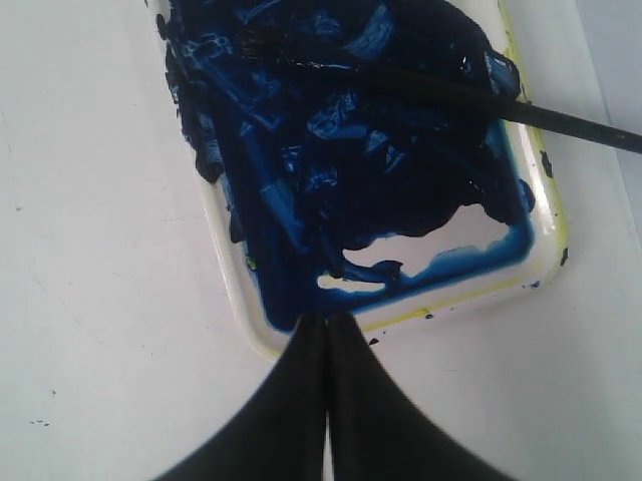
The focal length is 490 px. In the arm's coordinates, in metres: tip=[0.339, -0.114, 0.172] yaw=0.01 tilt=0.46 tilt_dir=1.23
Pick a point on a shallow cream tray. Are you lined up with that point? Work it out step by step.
Shallow cream tray: at (233, 292)
Where the gripper would land: (276, 296)
Error right in the image ≈ -0.023 m
Error up in the image ≈ 0.002 m
Image right, in the arm's axes = (cos(yaw), sin(yaw)) = (cos(0.01), sin(0.01)) = (1.000, 0.010)
Image up, in the arm's axes = (-sin(yaw), cos(yaw)) = (-0.010, 1.000)
Move = error right × image right + error up × image up = -0.023 × (1.000, 0.010) + 0.002 × (-0.010, 1.000) = (-0.023, 0.002) m
Target = tip + move = (0.339, -0.114) + (-0.023, 0.002) = (0.316, -0.112) m
Length of the move = √((-0.023)² + 0.002²) = 0.023 m
Lined up (within 0.02 m)? 0.023 ≥ 0.02, so no
